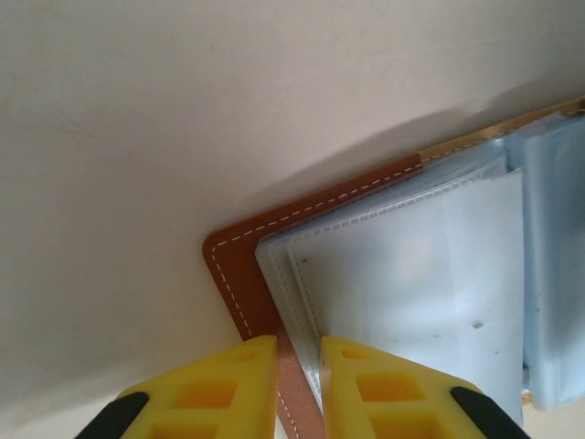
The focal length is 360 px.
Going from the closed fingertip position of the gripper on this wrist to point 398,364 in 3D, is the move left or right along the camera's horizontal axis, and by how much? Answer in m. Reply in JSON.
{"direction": "right", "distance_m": 0.020}

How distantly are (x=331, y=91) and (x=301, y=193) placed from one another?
0.94 inches

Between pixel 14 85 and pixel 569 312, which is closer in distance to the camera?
pixel 14 85

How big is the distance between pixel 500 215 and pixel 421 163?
0.075ft

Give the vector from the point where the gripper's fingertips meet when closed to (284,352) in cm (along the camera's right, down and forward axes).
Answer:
(-0.4, 0.2, 0.4)

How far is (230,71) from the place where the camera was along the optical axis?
0.237 feet

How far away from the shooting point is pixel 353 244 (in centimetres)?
8.3

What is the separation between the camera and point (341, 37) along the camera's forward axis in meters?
0.076

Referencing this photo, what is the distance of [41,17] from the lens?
61 millimetres

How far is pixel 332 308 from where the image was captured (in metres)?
0.089

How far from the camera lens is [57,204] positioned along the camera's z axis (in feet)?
0.235

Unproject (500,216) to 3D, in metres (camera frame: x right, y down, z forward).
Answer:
(0.051, -0.001, 0.087)

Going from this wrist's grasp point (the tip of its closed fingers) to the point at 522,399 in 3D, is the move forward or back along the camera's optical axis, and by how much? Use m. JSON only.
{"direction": "forward", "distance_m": 0.026}

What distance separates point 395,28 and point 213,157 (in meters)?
0.049

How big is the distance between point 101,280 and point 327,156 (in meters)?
0.059

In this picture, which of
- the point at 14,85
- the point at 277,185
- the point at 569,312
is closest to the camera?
the point at 14,85

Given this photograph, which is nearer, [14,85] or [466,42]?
[14,85]

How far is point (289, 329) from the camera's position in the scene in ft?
0.299

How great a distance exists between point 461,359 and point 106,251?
9.7 cm

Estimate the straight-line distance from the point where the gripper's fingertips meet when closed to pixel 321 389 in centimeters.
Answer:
1.8

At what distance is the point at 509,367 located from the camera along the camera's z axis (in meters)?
0.106

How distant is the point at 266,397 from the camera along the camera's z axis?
0.224 feet

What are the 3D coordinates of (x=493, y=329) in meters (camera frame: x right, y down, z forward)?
(0.056, 0.031, 0.099)

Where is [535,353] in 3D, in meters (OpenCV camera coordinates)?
(0.075, 0.042, 0.111)

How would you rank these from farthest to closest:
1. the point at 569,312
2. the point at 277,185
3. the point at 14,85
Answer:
1. the point at 569,312
2. the point at 277,185
3. the point at 14,85

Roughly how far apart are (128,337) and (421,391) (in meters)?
0.067
